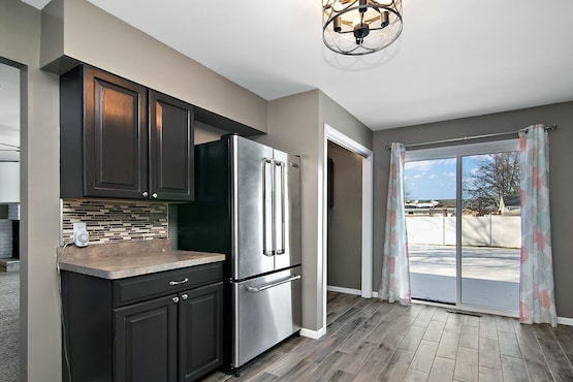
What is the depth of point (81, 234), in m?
2.055
